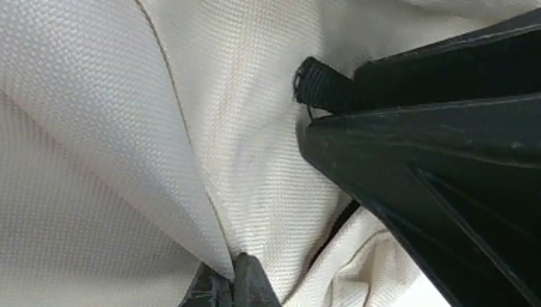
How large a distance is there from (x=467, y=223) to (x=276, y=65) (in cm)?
5.4

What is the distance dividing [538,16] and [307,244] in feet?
0.251

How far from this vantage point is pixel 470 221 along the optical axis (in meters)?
0.126

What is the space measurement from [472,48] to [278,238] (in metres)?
0.064

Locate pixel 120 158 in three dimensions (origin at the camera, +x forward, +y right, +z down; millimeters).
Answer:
(110, -28, 1)

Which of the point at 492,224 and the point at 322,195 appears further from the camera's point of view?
the point at 322,195

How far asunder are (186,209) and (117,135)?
2.1cm

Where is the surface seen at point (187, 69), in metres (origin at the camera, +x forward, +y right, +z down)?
(0.126, -0.017, -0.017)

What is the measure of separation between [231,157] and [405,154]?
1.50 inches

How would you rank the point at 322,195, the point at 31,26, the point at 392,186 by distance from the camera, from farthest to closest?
the point at 322,195 > the point at 392,186 > the point at 31,26

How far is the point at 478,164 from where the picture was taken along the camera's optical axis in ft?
0.388

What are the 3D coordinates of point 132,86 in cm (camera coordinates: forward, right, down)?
(10.6, -2.4, -1.2)

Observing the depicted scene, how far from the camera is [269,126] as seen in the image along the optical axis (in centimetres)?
14.5

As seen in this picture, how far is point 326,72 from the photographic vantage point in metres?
0.149

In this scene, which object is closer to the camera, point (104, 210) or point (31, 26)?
point (31, 26)

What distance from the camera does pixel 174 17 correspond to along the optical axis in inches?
4.80

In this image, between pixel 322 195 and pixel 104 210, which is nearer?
pixel 104 210

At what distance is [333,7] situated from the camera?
148 mm

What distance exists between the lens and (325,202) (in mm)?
163

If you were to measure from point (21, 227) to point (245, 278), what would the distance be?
0.050m

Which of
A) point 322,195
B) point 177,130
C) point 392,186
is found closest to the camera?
point 177,130

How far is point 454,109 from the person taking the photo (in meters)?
0.122

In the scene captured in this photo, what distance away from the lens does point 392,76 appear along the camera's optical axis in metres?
0.148
